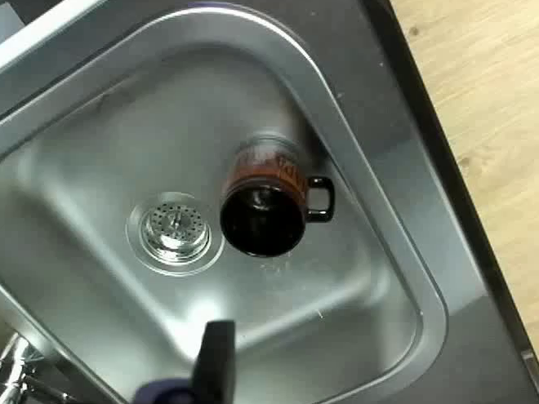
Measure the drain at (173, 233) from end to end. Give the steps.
Actual size ≈ 8.4 cm
Edges: (145, 248), (203, 218)
Apparent size = sqrt((203 - 145)^2 + (248 - 218)^2) = 65 px
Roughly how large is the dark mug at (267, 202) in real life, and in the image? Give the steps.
Actual size ≈ 10.5 cm
Edges: (229, 243), (300, 168)
Apparent size = sqrt((300 - 229)^2 + (243 - 168)^2) = 103 px
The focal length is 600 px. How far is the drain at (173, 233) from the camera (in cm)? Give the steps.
Distance = focal length * actual size / apparent size = 600 * 8.4 / 65 = 77.5 cm
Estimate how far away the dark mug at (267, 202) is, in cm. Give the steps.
Distance = focal length * actual size / apparent size = 600 * 10.5 / 103 = 61.2 cm
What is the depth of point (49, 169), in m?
0.67
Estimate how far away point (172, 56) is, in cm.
47.4
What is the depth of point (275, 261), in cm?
75.4
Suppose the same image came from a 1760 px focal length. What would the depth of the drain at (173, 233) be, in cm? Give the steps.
Distance = focal length * actual size / apparent size = 1760 * 8.4 / 65 = 227.4 cm
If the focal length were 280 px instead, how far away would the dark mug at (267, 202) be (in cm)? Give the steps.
Distance = focal length * actual size / apparent size = 280 * 10.5 / 103 = 28.5 cm
